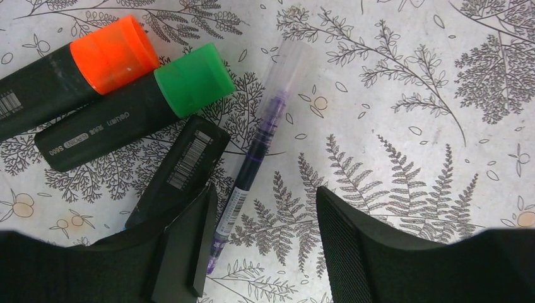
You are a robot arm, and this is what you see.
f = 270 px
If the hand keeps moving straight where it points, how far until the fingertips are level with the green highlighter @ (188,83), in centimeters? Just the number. 2.8
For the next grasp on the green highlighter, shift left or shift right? left
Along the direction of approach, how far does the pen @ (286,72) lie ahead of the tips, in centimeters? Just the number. 4.7
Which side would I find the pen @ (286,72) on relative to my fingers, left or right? right
